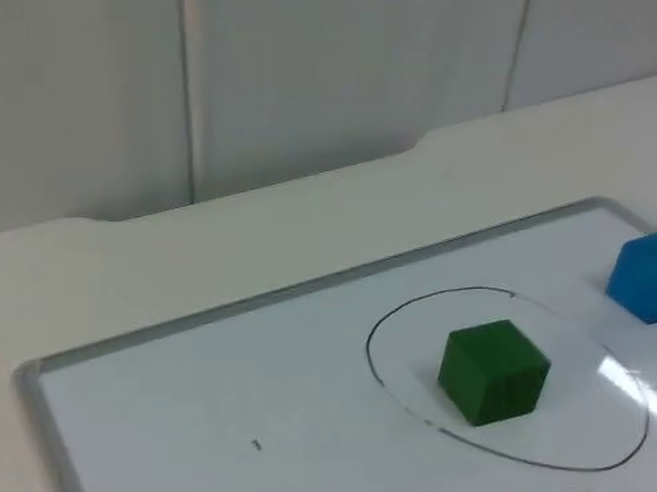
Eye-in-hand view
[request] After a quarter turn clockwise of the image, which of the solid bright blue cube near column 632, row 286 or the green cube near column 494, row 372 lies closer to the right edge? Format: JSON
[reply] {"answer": "the solid bright blue cube"}
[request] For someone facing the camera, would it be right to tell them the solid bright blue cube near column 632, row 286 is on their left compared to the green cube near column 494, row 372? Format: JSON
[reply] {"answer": "yes"}
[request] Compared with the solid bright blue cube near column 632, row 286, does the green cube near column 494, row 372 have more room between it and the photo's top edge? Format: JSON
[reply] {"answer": "yes"}
